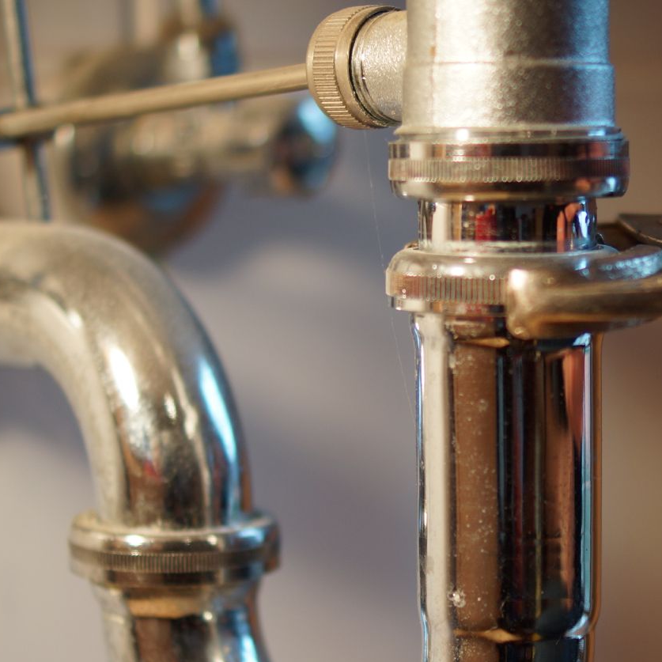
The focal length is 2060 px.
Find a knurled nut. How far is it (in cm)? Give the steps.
Pixel: (172, 553)
Edges: (71, 554), (279, 551)
Size in pixels = √((279 − 71)² + (554 − 551)²) = 208 px
Real size ≈ 4.5 cm
Depth = focal length × real size ÷ size in pixels = 2060 × 4.5 ÷ 208 = 44.6 cm
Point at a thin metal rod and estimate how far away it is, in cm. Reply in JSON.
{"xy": [111, 107], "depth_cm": 47.9}
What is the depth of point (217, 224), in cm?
59.5
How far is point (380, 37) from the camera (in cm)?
40.4
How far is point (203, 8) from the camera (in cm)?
56.7
